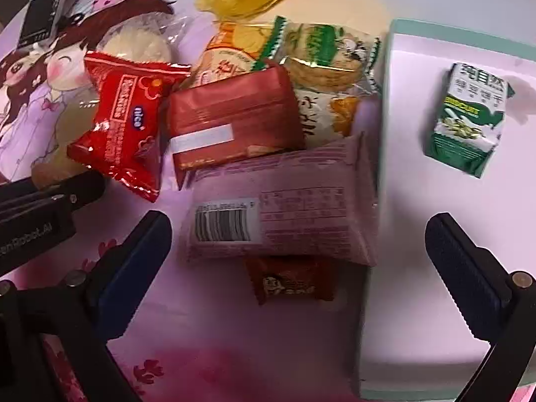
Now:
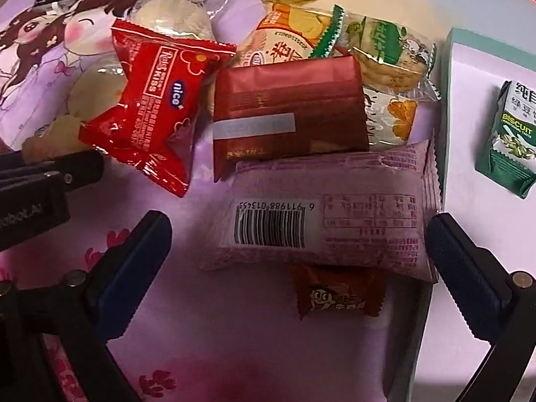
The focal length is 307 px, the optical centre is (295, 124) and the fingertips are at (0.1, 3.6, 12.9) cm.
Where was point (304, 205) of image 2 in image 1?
[246, 203]
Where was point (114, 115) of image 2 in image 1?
[89, 139]
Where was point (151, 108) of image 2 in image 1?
[117, 131]
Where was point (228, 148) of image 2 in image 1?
[181, 160]
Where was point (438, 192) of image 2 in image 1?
[371, 180]
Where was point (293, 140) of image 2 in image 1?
[233, 148]
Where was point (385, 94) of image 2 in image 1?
[326, 94]
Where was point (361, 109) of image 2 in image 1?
[293, 112]
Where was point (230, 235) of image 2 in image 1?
[193, 235]
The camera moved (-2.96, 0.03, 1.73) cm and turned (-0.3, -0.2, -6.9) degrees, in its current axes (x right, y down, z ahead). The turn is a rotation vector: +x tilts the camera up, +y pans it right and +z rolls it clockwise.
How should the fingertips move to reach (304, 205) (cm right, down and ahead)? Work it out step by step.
In image 1: (246, 203)
Lens distortion: small
Corrected for the turn = (246, 203) rotated by (0.3, 0.2, 6.9) degrees = (238, 195)
Disparity in x = 238 - 304 = -66 px
Pixels from centre = 238 - 295 = -57 px
Depth = (focal length · move right - pixels from centre · move ahead) / disparity = (307 · (-2.96) - (-57) · 1.73) / (-66) = (-908.72 - (-98.61)) / (-66) = -810.11 / (-66) = 12.3 cm
Right of the camera = (x - centre x) · depth / focal length = (304 - 295) · 12.3 / 307 = 0.4 cm
Down from the camera = (y - centre y) · depth / focal length = (205 - 124) · 12.3 / 307 = 3.2 cm
Offset = (right, down, depth) - fingertips = (0.4, 3.2, 12.3) - (0.1, 3.6, 12.9) = (0.3, -0.4, -0.6) cm
Between the fingers? yes
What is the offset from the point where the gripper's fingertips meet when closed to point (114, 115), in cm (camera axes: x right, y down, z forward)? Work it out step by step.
In image 1: (89, 139)
Lens distortion: too large to triangulate
Estimated depth ≈ 12.9 cm
Right of the camera ≈ -8.7 cm
Down from the camera ≈ -0.4 cm
Offset = (right, down, depth) - fingertips = (-8.7, -0.4, 12.9) - (0.1, 3.6, 12.9) = (-8.8, -4.0, 0.0) cm
Between the fingers? no
